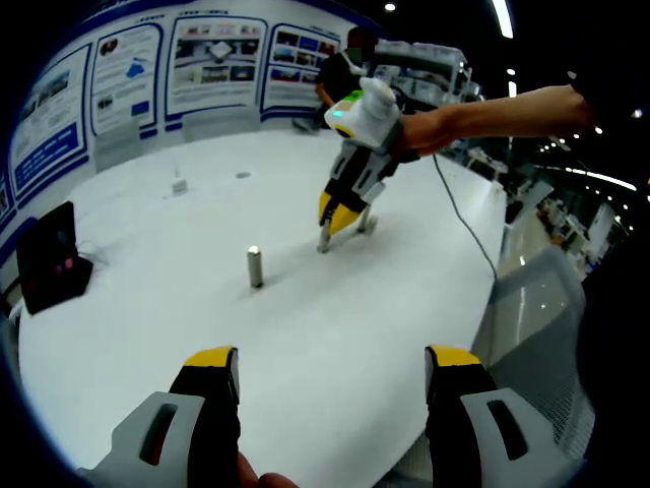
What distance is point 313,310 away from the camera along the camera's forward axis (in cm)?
24.5

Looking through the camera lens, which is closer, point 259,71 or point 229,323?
point 229,323

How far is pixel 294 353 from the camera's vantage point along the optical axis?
20.0 centimetres

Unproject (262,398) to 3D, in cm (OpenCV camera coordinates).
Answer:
(-6.1, 13.7, 15.7)

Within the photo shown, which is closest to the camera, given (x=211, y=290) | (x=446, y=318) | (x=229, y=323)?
(x=229, y=323)

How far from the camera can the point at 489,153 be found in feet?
13.841

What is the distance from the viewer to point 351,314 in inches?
9.80

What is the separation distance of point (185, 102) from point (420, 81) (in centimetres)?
250.4

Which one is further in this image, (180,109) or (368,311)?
(180,109)

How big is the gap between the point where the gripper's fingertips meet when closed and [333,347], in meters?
0.107

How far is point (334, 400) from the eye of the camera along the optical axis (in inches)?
6.59

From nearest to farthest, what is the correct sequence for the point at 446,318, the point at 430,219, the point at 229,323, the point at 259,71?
the point at 229,323
the point at 446,318
the point at 430,219
the point at 259,71

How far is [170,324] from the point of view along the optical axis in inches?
7.36

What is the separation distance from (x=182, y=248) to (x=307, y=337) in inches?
9.16

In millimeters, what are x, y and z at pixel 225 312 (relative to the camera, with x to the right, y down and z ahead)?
(-117, 73, 220)

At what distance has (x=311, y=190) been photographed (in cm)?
48.5

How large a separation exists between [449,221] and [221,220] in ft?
1.740

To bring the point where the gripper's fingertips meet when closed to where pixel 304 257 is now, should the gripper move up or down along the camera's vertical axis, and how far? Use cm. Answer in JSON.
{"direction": "up", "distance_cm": 4.6}

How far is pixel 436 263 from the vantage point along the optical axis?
351 mm

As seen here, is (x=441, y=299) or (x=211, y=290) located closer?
(x=211, y=290)

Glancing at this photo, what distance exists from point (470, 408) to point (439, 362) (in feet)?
0.118

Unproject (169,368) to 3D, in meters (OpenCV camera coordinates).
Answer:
(-0.163, 0.122, 0.150)

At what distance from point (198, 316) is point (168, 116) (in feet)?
6.860

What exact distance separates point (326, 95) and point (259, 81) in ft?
3.284

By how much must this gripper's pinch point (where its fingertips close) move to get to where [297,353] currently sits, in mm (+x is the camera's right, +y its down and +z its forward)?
(-36, 48, 85)

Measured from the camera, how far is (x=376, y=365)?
201 mm

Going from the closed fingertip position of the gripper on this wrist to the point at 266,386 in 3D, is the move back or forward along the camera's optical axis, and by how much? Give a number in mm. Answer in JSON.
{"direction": "forward", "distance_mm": 52}
